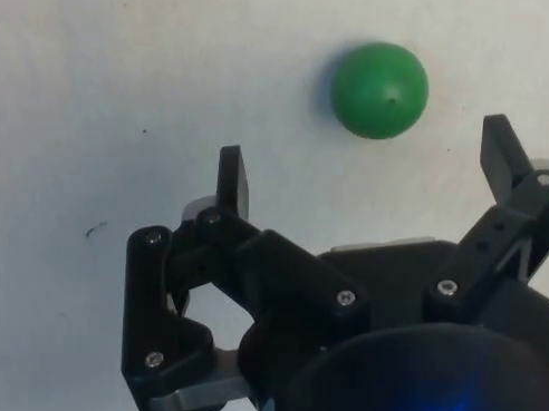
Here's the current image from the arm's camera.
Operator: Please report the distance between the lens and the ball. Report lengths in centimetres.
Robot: 29.8 centimeters
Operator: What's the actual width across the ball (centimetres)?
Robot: 4.4 centimeters
